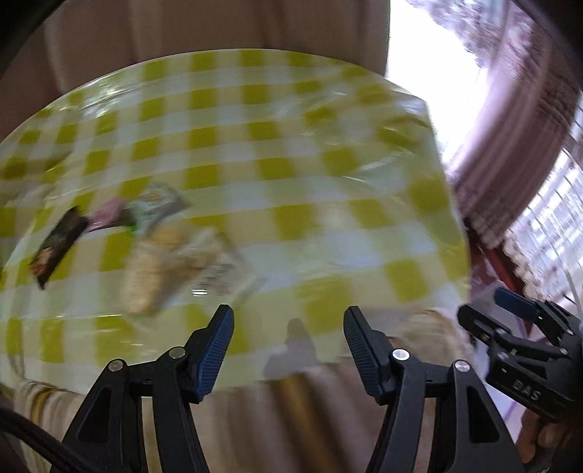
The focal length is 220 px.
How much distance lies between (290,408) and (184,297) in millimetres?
143

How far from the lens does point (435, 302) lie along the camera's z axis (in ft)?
0.782

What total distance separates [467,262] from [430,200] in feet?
0.378

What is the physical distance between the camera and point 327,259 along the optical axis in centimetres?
25.2

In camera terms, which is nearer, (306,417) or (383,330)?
(306,417)

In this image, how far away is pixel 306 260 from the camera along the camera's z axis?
24.7 cm

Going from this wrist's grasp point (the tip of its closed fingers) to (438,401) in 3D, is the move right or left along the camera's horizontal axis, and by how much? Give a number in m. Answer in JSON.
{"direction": "right", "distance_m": 0.059}

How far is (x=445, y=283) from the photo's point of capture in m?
0.256

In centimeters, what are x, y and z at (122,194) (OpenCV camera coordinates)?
(-25.3, -8.5, 26.7)

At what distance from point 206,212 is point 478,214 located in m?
1.759

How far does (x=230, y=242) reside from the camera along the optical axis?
0.811ft

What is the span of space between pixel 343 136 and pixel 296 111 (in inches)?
4.59

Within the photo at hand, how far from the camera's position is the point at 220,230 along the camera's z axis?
0.835 feet

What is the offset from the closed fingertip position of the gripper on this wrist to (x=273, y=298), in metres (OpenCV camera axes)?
(-0.014, 0.013, 0.087)

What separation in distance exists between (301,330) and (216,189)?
8.39 inches

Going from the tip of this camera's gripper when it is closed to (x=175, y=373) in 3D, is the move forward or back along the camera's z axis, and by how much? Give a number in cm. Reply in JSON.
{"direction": "back", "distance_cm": 6.9}

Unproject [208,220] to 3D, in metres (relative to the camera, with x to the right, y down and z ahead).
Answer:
(-0.096, -0.036, 0.260)

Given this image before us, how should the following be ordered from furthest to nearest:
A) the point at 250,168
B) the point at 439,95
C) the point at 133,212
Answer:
the point at 439,95
the point at 250,168
the point at 133,212

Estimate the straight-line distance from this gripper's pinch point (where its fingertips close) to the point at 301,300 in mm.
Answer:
93

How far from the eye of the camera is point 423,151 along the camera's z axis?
0.279 metres

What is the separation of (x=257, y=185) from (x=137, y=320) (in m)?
0.231

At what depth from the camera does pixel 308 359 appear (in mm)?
188

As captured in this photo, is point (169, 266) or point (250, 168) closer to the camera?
point (169, 266)

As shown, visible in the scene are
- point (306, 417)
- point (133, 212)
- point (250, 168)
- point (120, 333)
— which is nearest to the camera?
point (306, 417)

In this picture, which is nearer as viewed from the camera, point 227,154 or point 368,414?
point 368,414

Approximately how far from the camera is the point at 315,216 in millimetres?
286

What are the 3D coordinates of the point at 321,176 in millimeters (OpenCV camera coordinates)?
(53, -115, 336)
